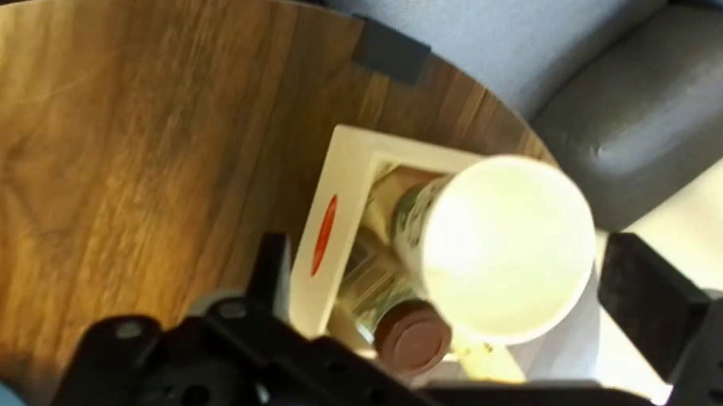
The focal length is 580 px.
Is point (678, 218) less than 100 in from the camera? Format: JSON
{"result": true}

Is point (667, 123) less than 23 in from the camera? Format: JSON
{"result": false}

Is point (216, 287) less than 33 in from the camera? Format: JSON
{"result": true}

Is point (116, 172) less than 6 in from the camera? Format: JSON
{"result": false}

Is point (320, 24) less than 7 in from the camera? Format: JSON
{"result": false}

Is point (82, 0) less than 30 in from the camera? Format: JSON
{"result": true}

